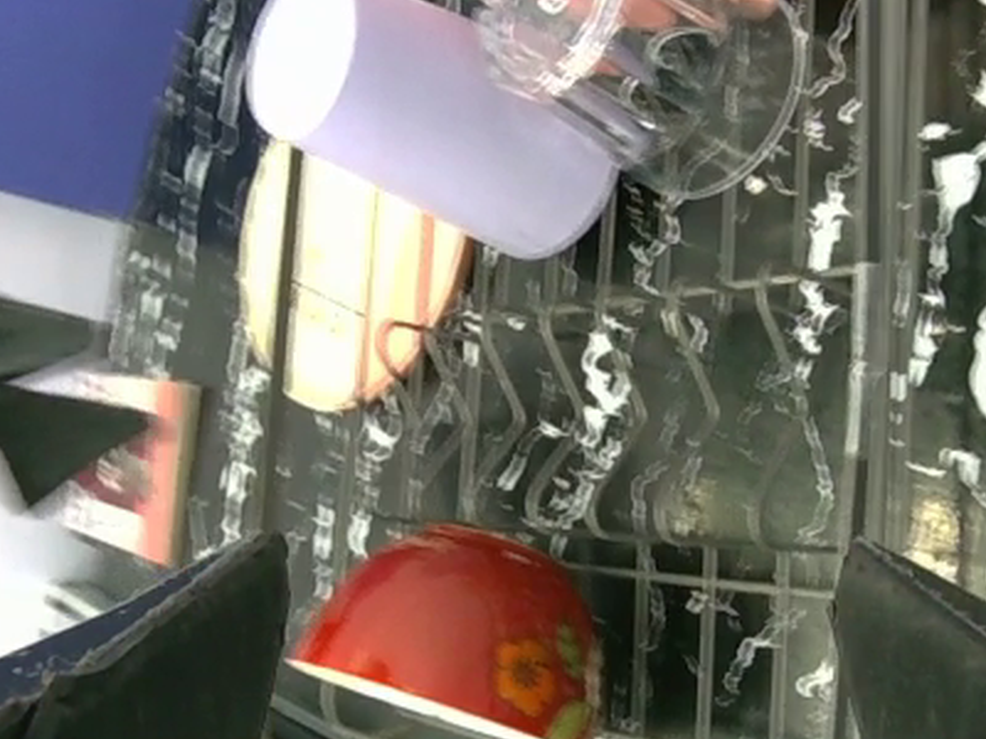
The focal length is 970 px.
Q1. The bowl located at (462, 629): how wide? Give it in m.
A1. roughly 0.066 m

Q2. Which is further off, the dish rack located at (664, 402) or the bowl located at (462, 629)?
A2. I'd go with the dish rack.

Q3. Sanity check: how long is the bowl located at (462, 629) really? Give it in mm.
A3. 95 mm end to end.

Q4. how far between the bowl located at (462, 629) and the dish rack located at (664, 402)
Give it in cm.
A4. Approximately 13.8 cm.

